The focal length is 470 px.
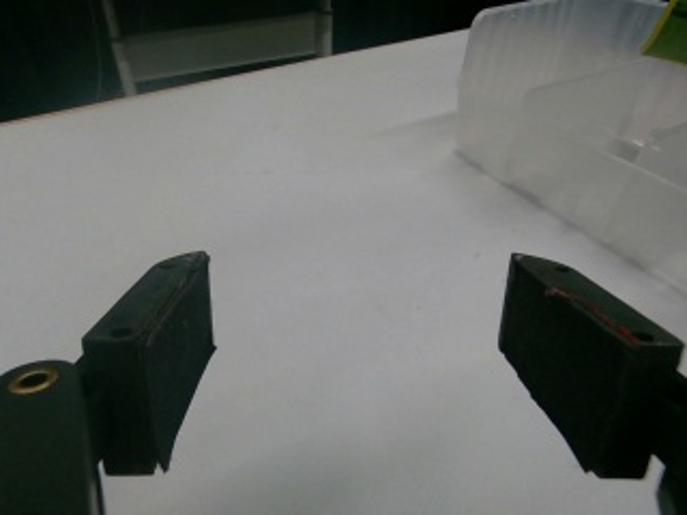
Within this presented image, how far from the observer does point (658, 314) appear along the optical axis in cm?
23.9

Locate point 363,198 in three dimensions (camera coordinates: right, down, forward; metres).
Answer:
(0.013, -0.038, 0.306)

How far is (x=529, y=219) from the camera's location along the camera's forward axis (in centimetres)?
29.4

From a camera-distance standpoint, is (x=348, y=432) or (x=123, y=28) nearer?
(x=348, y=432)

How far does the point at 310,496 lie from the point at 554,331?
117 millimetres

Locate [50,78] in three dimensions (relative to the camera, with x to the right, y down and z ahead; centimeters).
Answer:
(-92.7, -56.8, 140.8)

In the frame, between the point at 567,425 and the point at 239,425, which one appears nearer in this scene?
the point at 567,425

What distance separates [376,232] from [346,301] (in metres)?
0.059

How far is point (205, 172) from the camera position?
0.324 metres

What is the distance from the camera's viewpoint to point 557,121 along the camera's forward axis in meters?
0.318

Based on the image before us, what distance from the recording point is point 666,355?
0.070 meters

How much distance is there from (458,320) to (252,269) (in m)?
0.110

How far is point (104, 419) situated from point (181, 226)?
224 millimetres

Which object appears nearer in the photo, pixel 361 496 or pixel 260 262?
pixel 361 496

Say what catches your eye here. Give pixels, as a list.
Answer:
- clear tray (610, 151)

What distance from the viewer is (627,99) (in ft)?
1.165

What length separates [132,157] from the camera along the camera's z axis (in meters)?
0.337

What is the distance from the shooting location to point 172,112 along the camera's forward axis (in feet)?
1.301
